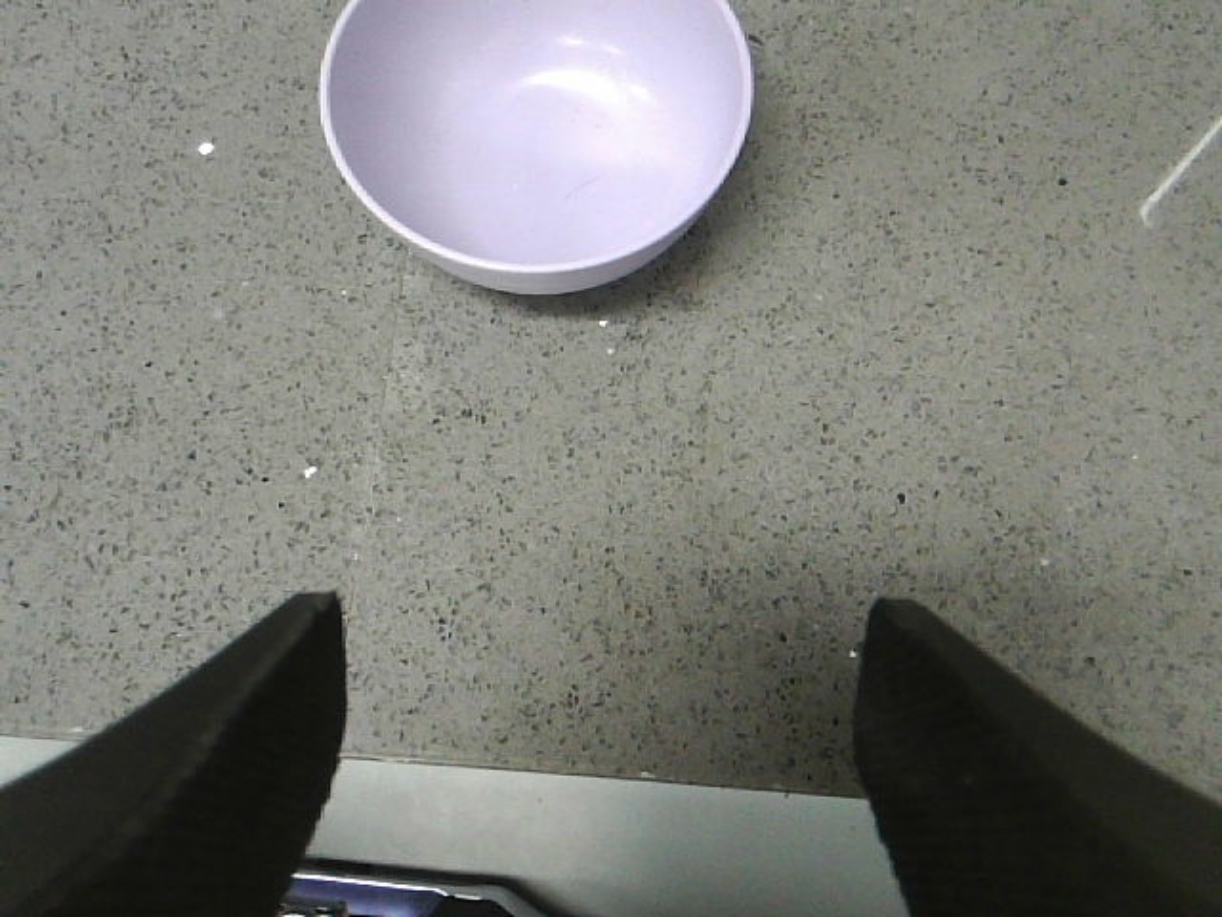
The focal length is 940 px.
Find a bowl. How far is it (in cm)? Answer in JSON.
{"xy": [541, 142], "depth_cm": 34.3}
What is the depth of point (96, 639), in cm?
29.5
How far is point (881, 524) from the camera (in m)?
0.306
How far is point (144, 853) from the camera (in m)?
0.069
